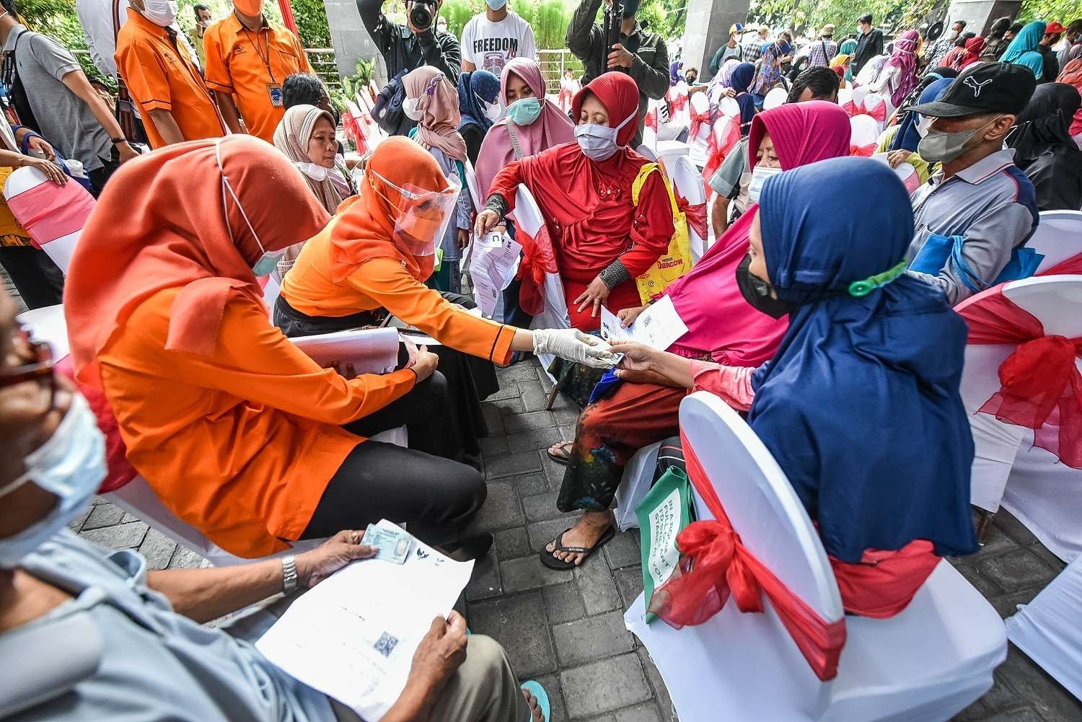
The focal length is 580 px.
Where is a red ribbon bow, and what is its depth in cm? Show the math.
Pixel: (739, 581)
Edge pixels: (681, 531), (837, 670)
Apparent size = √((837 − 681)² + (670 − 531)²) = 209 px
Real size ≈ 30.3 cm
Depth = focal length × real size ÷ apparent size = 580 × 30.3 ÷ 209 = 84.1 cm
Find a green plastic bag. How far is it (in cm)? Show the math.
Pixel: (662, 529)
Edge pixels: (646, 622), (674, 467)
Apparent size = √((674 − 646)² + (622 − 467)²) = 158 px
Real size ≈ 29.5 cm
Depth = focal length × real size ÷ apparent size = 580 × 29.5 ÷ 158 = 108.3 cm
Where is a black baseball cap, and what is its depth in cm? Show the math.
Pixel: (984, 92)
Edge pixels: (910, 109), (1036, 78)
Apparent size = √((1036 − 910)² + (109 − 78)²) = 130 px
Real size ≈ 29.2 cm
Depth = focal length × real size ÷ apparent size = 580 × 29.2 ÷ 130 = 130.3 cm
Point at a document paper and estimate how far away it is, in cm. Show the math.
Pixel: (354, 348)
Edge pixels: (290, 340), (397, 350)
Apparent size = √((397 − 290)² + (350 − 340)²) = 107 px
Real size ≈ 22.5 cm
Depth = focal length × real size ÷ apparent size = 580 × 22.5 ÷ 107 = 122.0 cm
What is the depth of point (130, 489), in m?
0.96
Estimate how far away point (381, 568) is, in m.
0.93
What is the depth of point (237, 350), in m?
0.96
